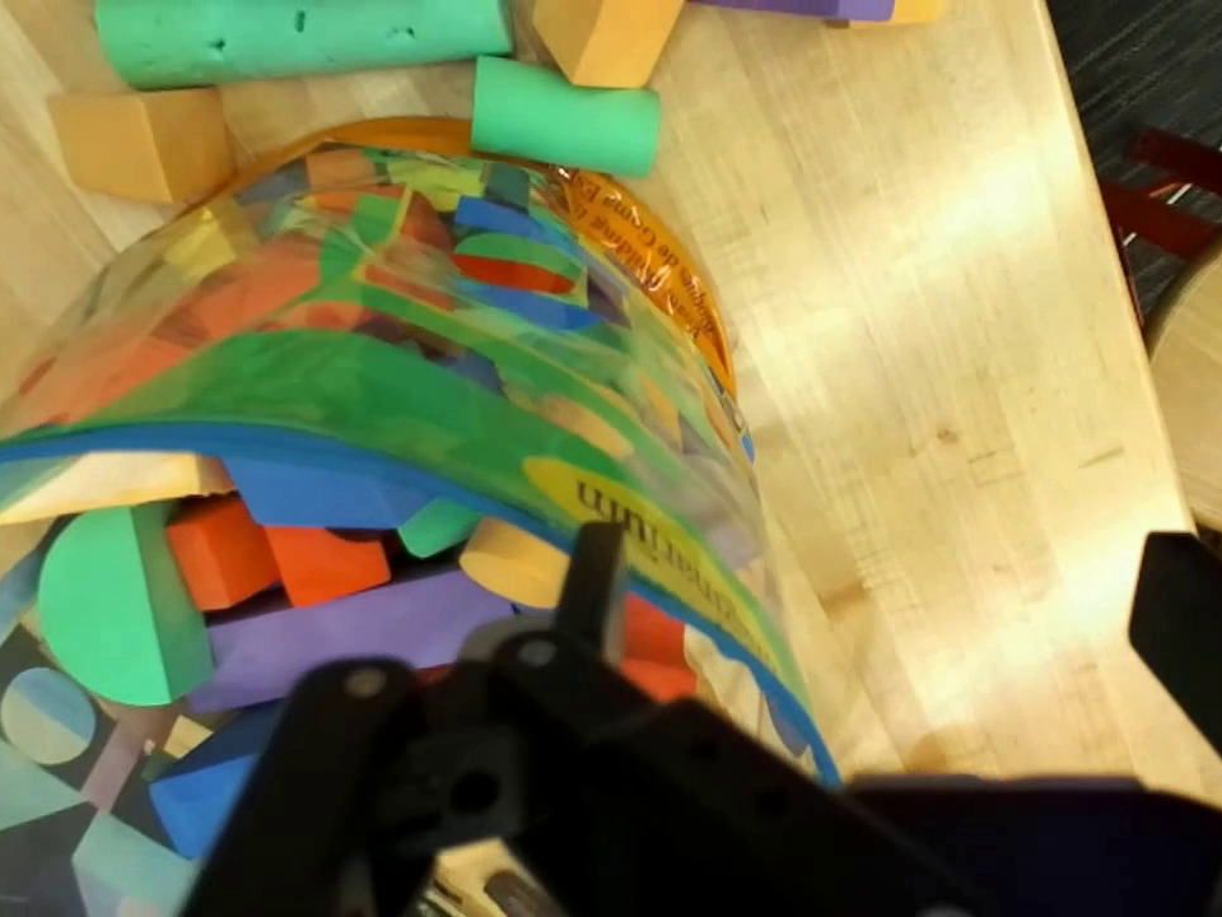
(1) in the image, relative to the chunky purple block seen at (409, 622), is the yellow-orange block seen at (143, 138) left or right?
Solution: left
(2) Is a gripper opening of 2.3 centimetres too small to fit around the yellow-orange block seen at (143, 138)?
Solution: yes
(3) In image coordinates, must the chunky purple block seen at (409, 622) move up or down to reach the yellow-orange block seen at (143, 138)?
Solution: up
(4) is the angular blue block seen at (295, 494) down or up from the yellow-orange block seen at (143, 138) in the frame
Solution: down
